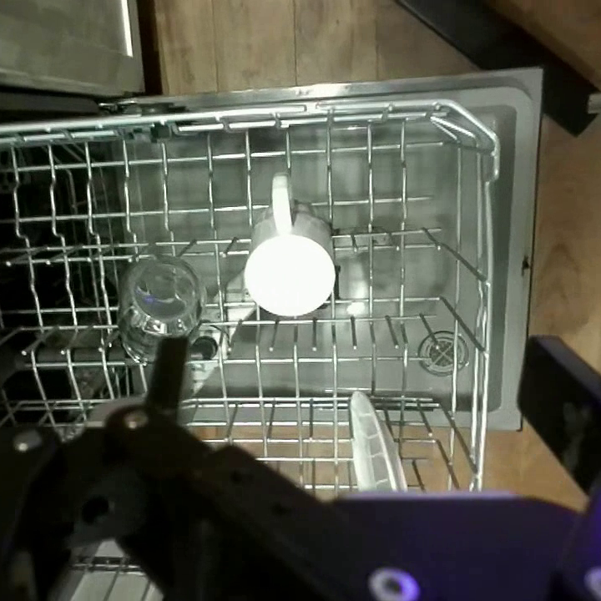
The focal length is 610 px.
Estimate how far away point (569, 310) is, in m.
1.196
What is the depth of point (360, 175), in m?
1.011
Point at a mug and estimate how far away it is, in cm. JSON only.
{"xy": [288, 264], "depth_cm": 54.7}
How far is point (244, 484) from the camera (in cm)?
9.0
